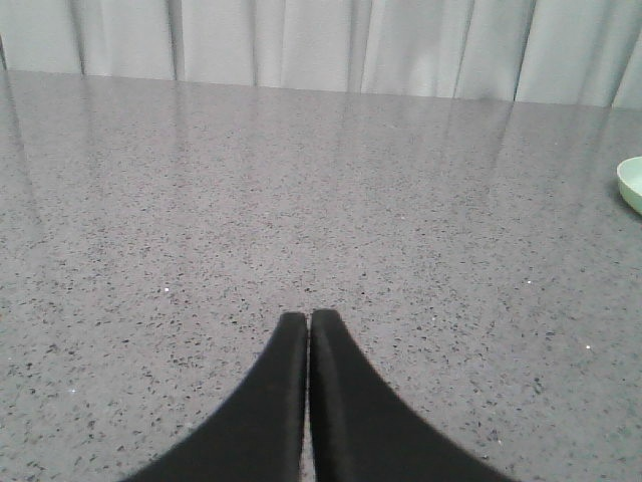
Camera-to-pixel (255, 194) range? 411 mm.
distance from camera to pixel (638, 226)? 399 mm.
depth from camera for pixel (211, 324) 265 mm.
What is the distance between the camera and pixel (92, 360)? 239 mm.
What is the distance between the camera and pixel (465, 166)? 499 mm.
For my depth test, please say which of pixel (605, 317) and pixel (503, 434) is the farther object. Pixel (605, 317).
What is the true 3D distance from pixel (255, 194) to pixel (503, 434)? 259 mm.
In the actual world, pixel (211, 324) is how far from pixel (638, 226)? 346 mm.
